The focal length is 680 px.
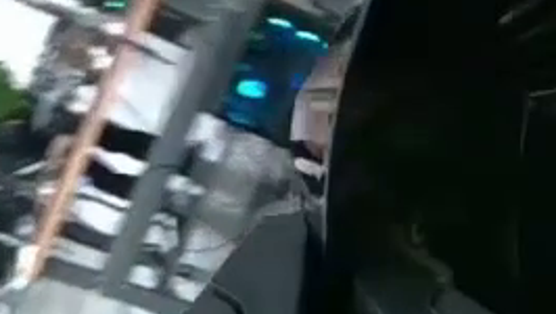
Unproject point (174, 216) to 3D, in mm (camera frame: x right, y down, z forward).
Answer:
(-464, 260, 3016)

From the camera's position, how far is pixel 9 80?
106.33 inches

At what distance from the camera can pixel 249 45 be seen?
251.7cm

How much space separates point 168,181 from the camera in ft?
8.994

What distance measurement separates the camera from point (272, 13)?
8.395 ft

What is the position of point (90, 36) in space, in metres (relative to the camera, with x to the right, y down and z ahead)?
(-0.886, -0.568, 3.116)

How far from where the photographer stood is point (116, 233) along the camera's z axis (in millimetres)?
2831

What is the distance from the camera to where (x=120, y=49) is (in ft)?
8.329

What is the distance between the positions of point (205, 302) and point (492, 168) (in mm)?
93

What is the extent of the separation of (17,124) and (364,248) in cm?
286.2

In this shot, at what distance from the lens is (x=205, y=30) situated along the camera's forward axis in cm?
264.0

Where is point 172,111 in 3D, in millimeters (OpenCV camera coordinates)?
(-425, -182, 2685)

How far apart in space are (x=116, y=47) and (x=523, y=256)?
259.2cm

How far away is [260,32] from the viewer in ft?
8.268

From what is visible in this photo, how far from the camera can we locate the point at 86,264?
8.781 feet
